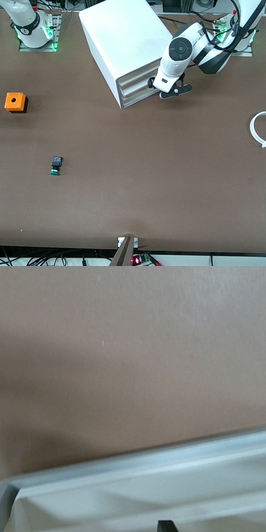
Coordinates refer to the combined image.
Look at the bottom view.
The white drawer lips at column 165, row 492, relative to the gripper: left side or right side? right
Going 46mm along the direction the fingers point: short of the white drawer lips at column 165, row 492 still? yes
